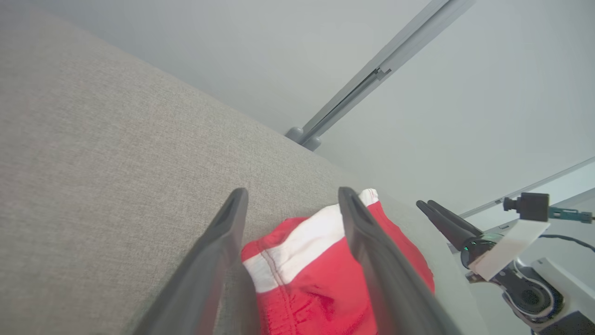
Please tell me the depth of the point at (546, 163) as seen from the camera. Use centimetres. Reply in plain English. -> 85.5 cm, roughly.
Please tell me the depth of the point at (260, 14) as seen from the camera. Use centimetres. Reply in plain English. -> 42.4 cm, roughly.
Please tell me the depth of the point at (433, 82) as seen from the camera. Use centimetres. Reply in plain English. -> 57.6 cm, roughly.
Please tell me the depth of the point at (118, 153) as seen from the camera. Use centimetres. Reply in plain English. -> 16.2 cm, roughly.
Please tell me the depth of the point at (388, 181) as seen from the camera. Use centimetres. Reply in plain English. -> 89.2 cm, roughly.
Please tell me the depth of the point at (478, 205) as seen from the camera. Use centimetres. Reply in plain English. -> 108.4 cm, roughly.
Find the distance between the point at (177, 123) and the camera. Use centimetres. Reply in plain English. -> 21.7 cm, roughly.
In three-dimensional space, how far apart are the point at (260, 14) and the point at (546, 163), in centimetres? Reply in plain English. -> approx 117.2 cm
